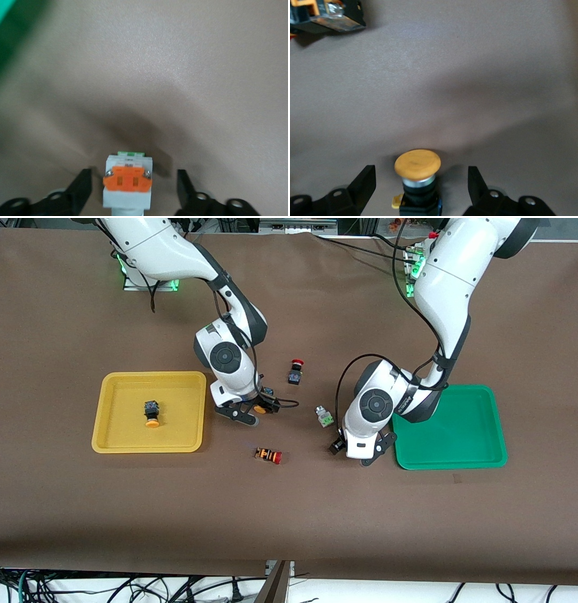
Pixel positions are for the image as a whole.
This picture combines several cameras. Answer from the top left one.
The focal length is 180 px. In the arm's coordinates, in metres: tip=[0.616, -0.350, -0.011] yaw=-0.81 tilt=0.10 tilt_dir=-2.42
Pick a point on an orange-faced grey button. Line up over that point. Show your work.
Orange-faced grey button: pixel (127, 182)
Going straight down, the gripper lands at: (134, 175)
Gap right in the picture ~ -0.004 m
Gap up in the picture ~ 0.009 m, after correcting for the viewing angle (in raw pixels, the point is below the landing spot)
Picture right, in the arm's axes = (cos(yaw), sin(yaw)) = (cos(-0.81), sin(-0.81)) = (0.689, -0.724)
Picture up, in the arm's axes = (-sin(yaw), cos(yaw)) = (0.724, 0.689)
Move = gap right * picture right + gap up * picture up = -0.004 * (0.689, -0.724) + 0.009 * (0.724, 0.689) = (0.004, 0.009) m
Target = tip + move = (0.616, -0.350) + (0.004, 0.009) = (0.620, -0.341) m
Distance to move = sqrt(0.004**2 + 0.009**2) = 0.010 m
Lined up to begin with (within 0.02 m)? 0.010 < 0.02, so yes
